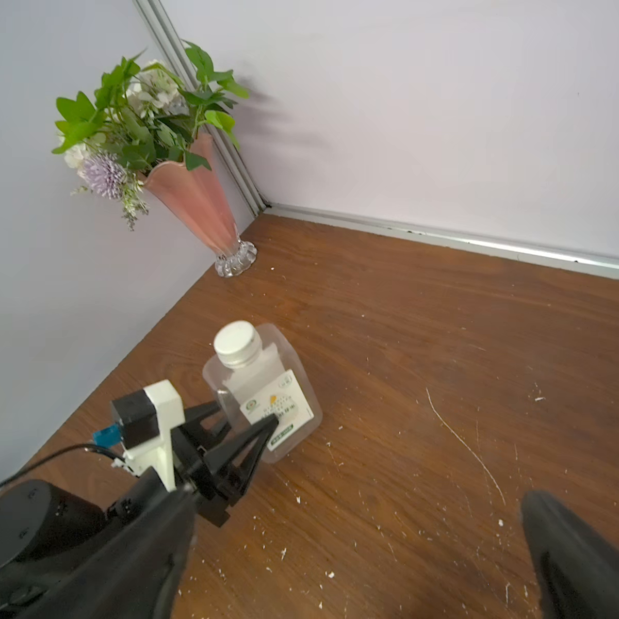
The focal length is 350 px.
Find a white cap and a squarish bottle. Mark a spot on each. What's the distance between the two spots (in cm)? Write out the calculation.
White cap: at (238, 340), depth ≈ 34.2 cm
Squarish bottle: at (255, 377), depth ≈ 35.5 cm
Offset across the image ≈ 3.8 cm
Depth offset = 35.5 - 34.2 = 1.3 cm
Distance = √(offset across the image² + depth offset²) = √(3.8² + 1.3²) = 4.0 cm
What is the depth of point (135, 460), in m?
0.292
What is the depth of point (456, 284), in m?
0.532
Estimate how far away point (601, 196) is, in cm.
42.5
